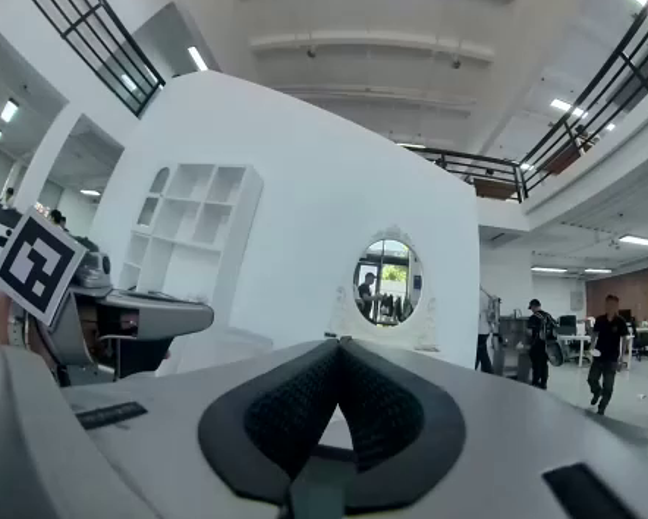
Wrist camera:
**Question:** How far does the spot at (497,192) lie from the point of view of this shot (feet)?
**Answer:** 9.7 ft

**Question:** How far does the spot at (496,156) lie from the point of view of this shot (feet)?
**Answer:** 14.2 ft

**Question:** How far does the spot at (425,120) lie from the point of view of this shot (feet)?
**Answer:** 15.7 ft

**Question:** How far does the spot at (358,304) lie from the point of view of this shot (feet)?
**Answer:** 4.6 ft

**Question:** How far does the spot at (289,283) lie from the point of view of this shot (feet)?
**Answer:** 4.9 ft

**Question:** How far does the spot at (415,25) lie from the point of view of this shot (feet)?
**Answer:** 8.8 ft

